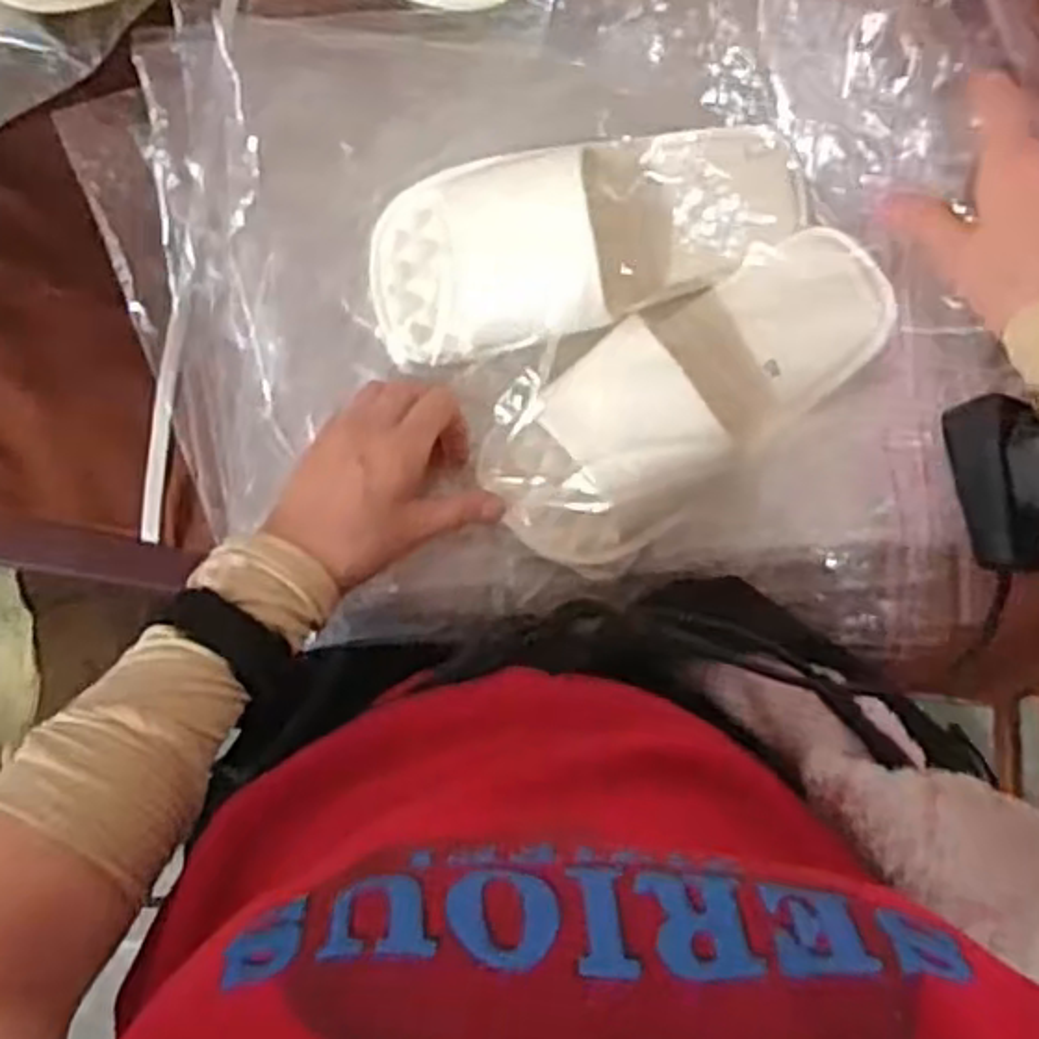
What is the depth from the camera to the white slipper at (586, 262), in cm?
55.3
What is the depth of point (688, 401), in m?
0.544
